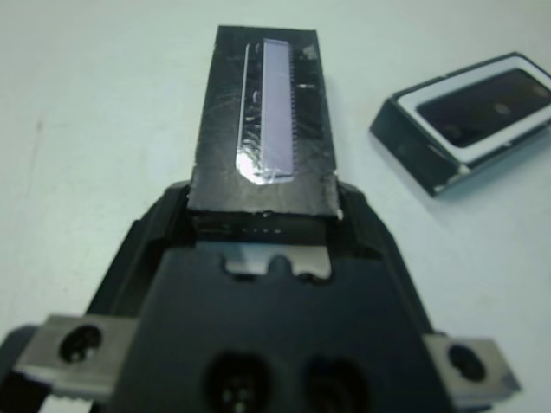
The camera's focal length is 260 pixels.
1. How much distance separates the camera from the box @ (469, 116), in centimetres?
12.4 centimetres.
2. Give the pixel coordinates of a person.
Person not found.
